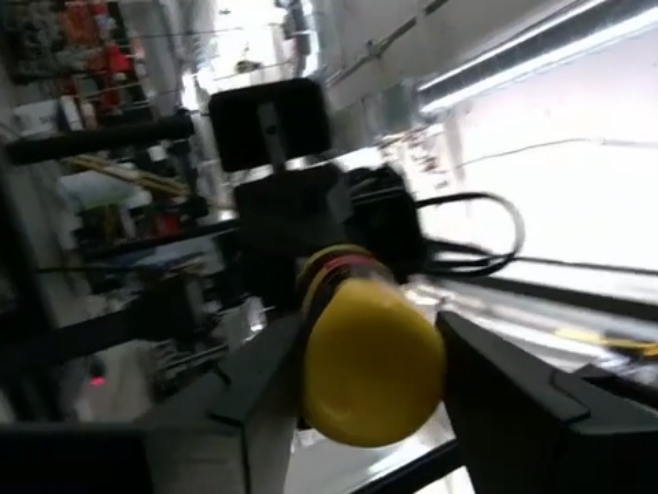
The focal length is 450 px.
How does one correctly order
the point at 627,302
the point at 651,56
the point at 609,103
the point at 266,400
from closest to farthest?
the point at 266,400 < the point at 627,302 < the point at 651,56 < the point at 609,103

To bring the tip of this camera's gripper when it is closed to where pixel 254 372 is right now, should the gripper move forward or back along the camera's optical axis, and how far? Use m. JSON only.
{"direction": "back", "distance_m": 0.037}

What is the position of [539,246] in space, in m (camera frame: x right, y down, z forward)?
(1.094, -0.003, 2.291)

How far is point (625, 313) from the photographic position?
57.31 inches

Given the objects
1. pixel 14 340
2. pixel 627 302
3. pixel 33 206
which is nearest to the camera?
pixel 14 340

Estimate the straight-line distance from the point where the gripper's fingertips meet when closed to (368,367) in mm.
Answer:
19

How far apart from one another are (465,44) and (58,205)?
6.944 ft

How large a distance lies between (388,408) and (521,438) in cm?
3.0

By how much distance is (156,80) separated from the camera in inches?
183.60

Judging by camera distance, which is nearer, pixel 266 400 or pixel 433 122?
pixel 266 400

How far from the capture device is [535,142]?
2.184 m

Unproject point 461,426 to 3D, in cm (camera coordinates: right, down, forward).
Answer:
(2.7, 3.6, 8.9)

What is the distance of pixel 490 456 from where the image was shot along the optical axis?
0.077 metres

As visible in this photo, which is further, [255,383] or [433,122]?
[433,122]

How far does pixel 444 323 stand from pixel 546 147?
2.335 m

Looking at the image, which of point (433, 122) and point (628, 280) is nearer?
point (628, 280)

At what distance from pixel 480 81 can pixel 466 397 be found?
94.43 inches

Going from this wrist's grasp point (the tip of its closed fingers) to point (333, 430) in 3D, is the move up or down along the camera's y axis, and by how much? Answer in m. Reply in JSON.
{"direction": "down", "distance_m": 0.018}

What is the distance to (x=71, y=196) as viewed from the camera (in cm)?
123.6

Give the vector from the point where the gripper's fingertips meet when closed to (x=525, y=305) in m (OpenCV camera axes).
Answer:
(0.875, 0.242, 1.873)

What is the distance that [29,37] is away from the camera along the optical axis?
4370mm

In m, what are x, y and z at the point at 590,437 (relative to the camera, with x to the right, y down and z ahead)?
(0.032, 0.023, 0.053)

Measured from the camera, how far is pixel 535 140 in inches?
85.98

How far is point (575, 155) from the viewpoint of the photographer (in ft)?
6.625

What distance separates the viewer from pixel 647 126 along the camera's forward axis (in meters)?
1.731

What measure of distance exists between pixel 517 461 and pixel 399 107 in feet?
9.097

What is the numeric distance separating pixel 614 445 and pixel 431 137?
9.610 feet
